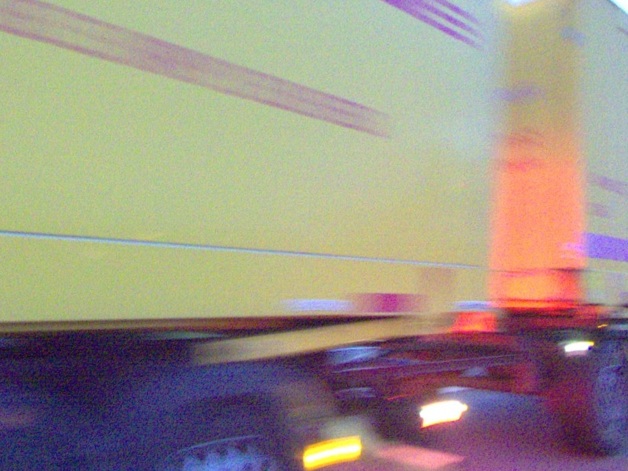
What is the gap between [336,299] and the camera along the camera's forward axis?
3.40 meters

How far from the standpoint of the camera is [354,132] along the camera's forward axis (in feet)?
11.8

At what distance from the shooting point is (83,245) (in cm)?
231

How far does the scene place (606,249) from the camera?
20.8ft

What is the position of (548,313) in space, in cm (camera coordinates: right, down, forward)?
(221, 74, 696)

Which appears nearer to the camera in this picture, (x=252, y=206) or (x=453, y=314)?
(x=252, y=206)

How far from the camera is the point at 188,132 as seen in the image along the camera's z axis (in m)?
2.70

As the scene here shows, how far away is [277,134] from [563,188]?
3.94 meters

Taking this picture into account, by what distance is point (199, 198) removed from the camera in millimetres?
2748

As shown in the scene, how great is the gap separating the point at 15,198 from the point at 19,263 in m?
0.21

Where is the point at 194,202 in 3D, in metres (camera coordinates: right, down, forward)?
(-0.49, -0.13, 2.72)

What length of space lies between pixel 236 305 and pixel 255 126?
761 millimetres

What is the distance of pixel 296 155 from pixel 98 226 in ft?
3.80

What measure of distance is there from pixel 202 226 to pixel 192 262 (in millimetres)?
154

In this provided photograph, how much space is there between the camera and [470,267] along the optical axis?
4460mm

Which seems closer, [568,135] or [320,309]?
[320,309]

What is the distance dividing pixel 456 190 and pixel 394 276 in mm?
835

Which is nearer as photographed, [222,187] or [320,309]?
[222,187]

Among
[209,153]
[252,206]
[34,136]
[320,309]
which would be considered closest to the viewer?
[34,136]

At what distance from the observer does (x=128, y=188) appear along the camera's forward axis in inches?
97.3

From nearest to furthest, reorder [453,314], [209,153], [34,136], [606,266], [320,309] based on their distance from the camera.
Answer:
[34,136] < [209,153] < [320,309] < [453,314] < [606,266]

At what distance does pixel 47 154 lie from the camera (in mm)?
2194

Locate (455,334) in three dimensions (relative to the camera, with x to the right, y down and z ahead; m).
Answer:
(0.87, 0.61, 4.44)
